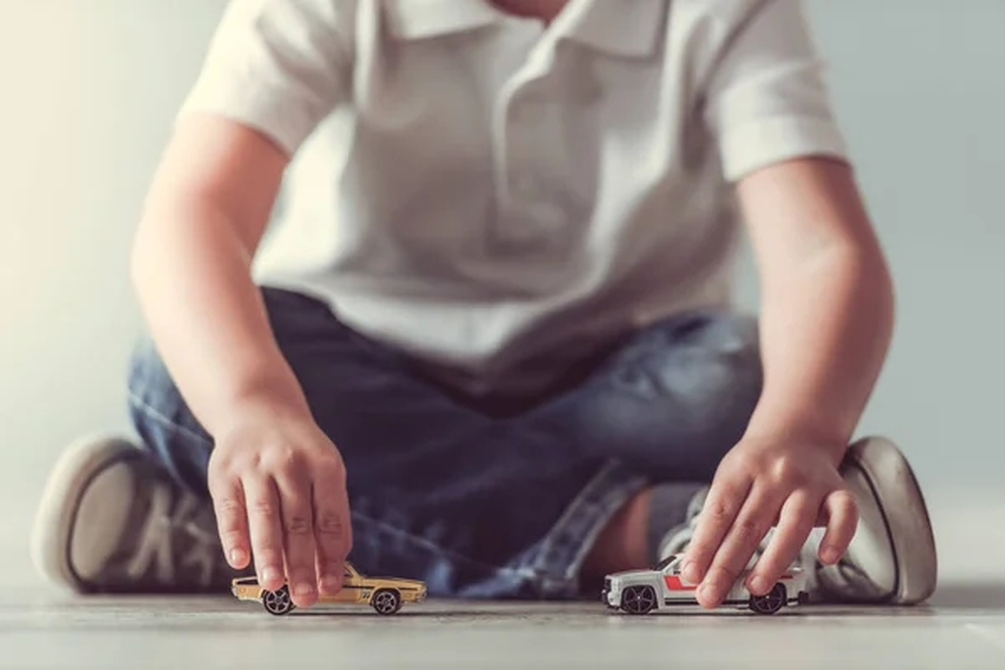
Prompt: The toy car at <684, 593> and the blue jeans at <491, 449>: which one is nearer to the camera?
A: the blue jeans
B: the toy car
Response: B

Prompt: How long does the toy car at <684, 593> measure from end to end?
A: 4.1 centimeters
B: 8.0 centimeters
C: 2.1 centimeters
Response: B

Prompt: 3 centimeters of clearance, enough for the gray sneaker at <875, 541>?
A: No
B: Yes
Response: A

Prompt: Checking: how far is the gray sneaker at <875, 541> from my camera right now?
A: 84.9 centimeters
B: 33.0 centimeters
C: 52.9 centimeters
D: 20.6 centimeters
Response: A

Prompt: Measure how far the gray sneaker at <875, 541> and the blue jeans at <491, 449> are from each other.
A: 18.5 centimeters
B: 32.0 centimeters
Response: A

